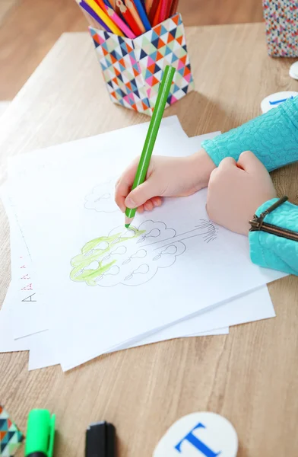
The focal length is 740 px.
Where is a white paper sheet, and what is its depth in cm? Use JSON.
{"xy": [118, 295], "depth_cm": 63.4}
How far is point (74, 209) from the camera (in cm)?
73.2
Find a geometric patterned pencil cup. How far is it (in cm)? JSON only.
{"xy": [144, 64], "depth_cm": 78.1}
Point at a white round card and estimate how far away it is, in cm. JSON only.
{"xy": [199, 437], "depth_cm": 53.6}
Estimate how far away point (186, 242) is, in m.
0.666
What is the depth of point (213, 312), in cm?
60.4
